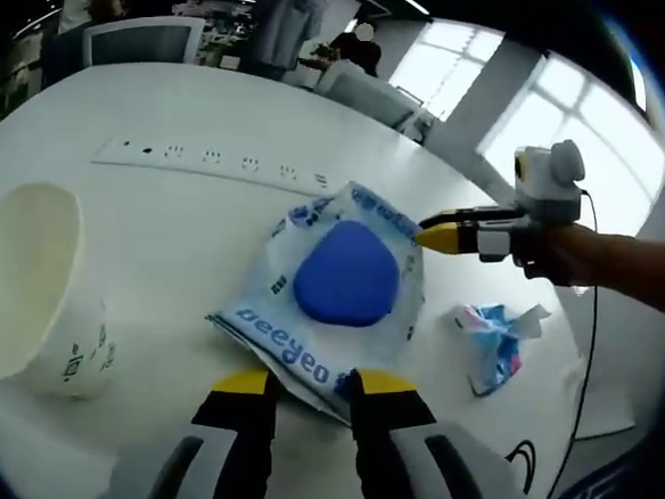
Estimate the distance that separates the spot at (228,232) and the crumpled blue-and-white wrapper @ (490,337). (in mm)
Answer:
The distance is about 252 mm.
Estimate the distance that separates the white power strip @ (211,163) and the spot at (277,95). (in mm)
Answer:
The distance is about 326 mm.
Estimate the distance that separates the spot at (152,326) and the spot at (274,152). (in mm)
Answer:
The distance is about 229 mm.
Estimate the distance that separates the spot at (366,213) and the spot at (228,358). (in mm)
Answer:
The distance is about 170 mm.
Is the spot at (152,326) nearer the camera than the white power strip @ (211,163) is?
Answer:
Yes
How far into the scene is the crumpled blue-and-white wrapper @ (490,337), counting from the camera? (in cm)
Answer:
Somewhere near 18.8 cm.
